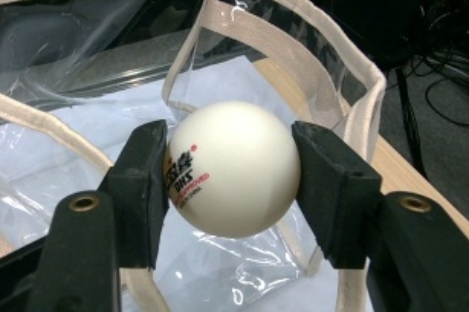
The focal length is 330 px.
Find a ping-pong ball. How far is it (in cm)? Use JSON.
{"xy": [231, 165], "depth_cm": 8.5}
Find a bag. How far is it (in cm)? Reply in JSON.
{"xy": [37, 63], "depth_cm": 23.4}
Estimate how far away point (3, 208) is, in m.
0.305
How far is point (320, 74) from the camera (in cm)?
22.7
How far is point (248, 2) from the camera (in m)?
0.265
